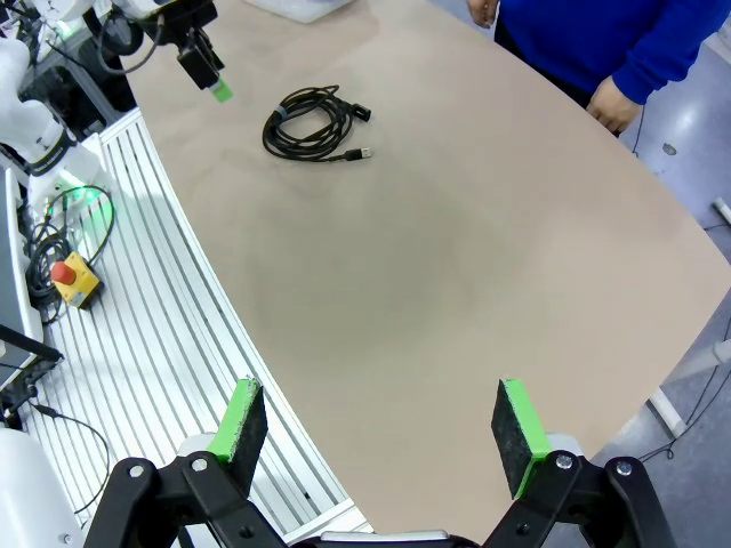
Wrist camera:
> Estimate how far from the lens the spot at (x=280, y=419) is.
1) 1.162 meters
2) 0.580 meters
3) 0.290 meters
2
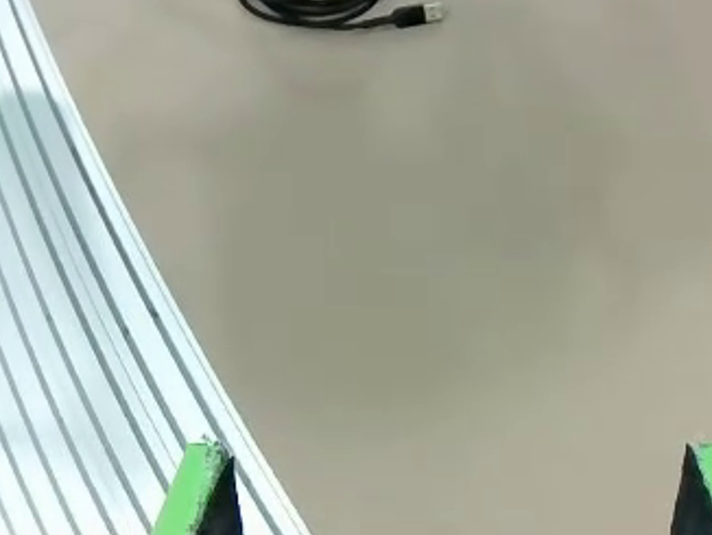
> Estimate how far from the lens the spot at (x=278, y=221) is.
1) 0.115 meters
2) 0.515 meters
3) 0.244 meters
2
